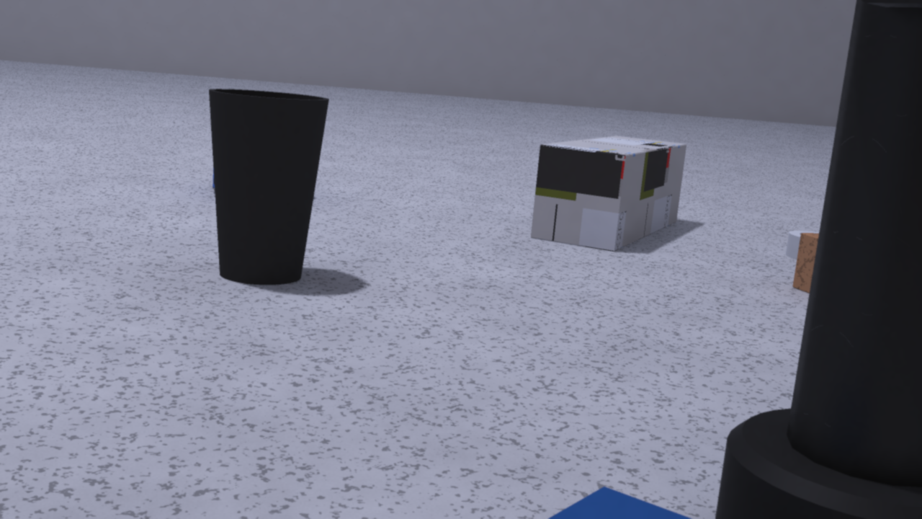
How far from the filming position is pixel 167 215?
775 millimetres

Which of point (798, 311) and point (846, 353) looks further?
point (798, 311)

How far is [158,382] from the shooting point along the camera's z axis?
1.340ft

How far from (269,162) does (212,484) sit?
10.86 inches

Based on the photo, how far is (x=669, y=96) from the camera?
144.73 inches

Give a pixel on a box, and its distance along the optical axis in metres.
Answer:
(606, 190), 0.787 metres

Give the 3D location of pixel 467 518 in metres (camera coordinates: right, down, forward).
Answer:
(0.002, 0.081, 0.313)

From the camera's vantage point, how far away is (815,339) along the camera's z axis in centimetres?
29.0

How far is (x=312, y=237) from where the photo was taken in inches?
29.17

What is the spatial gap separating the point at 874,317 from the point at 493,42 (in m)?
3.312

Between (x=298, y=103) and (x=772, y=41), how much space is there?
347.0 centimetres

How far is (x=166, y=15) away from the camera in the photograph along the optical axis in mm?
3244

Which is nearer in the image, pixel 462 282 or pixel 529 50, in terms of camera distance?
pixel 462 282

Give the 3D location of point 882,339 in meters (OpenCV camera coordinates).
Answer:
(0.115, 0.022, 0.272)

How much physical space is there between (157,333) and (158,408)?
10.0cm

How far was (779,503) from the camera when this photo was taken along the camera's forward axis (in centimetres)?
27.9

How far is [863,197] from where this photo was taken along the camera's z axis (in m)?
0.273

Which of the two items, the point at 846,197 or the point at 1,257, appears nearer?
the point at 846,197
